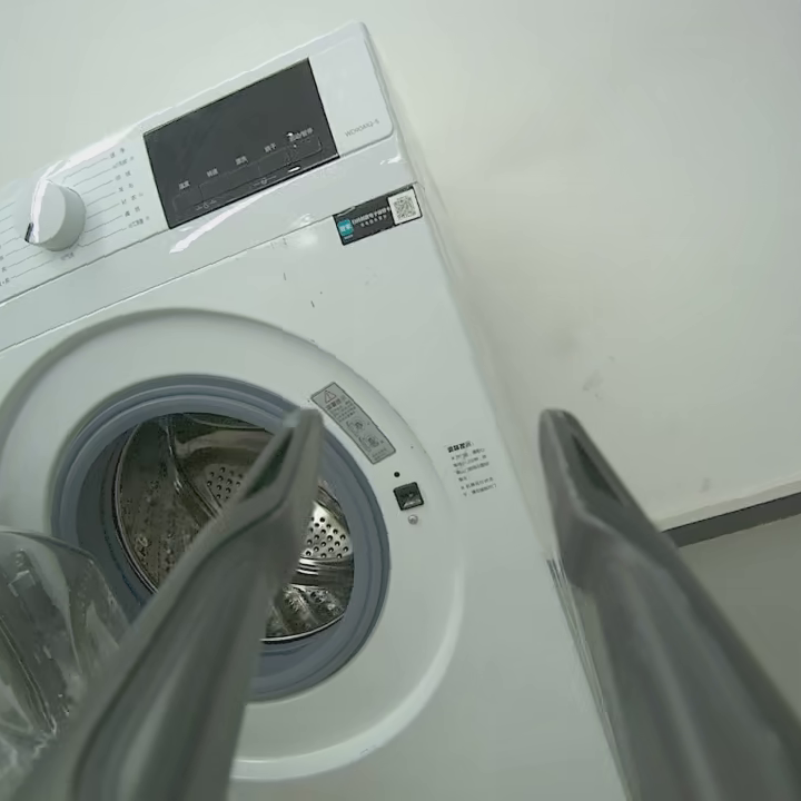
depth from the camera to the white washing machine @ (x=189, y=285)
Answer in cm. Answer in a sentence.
The distance between the lens and the white washing machine @ (x=189, y=285) is 44.8 centimetres.
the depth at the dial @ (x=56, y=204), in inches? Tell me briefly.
The depth of the dial @ (x=56, y=204) is 17.3 inches.
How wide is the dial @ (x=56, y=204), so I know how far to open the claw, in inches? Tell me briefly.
The width of the dial @ (x=56, y=204) is 1.6 inches.
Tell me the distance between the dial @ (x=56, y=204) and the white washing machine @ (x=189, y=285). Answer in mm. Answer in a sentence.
The distance separating the dial @ (x=56, y=204) and the white washing machine @ (x=189, y=285) is roughly 126 millimetres.
